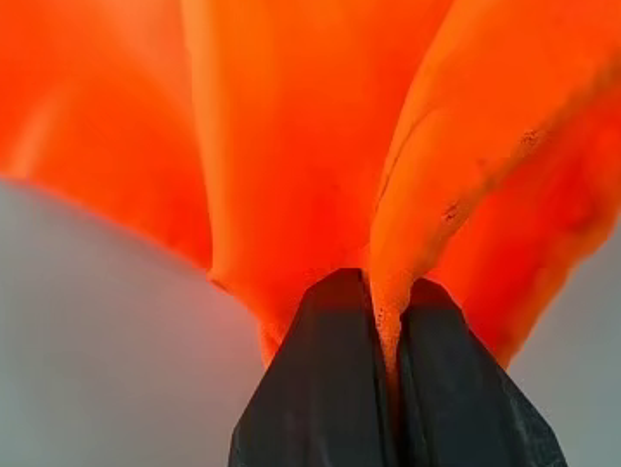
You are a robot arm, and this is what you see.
Query: distance camera point <462, 428>
A. 11.2 cm
B. 6.3 cm
C. 3.5 cm
D. 2.0 cm
Result: B.
Query: Which is closer to where the photo was taken from, point <324, 37> or point <329, 315>?
A. point <324, 37>
B. point <329, 315>
Result: B.
Query: Measure the straight-line distance from point <460, 419> to point <462, 428>. I need it in centimetres.
Result: 0.1 cm.
Query: Judging from the image, how far is point <324, 37> from point <329, 315>?
A. 1.7 cm
B. 6.1 cm
C. 3.2 cm
D. 11.7 cm
Result: B.
Query: Where along the depth axis is point <474, 118>, counting from the camera?
A. 9.0 cm
B. 5.1 cm
Result: A.
Query: What's the depth to point <291, 350>?
A. 1.5 cm
B. 15.6 cm
C. 7.1 cm
D. 3.2 cm
Result: C.
Query: Determine the distance from point <7, 466> to point <291, 350>.
A. 16.3 cm
B. 6.2 cm
C. 26.5 cm
D. 10.0 cm
Result: B.
Query: Range to point <7, 466>?
A. 6.7 cm
B. 10.5 cm
C. 16.6 cm
Result: B.
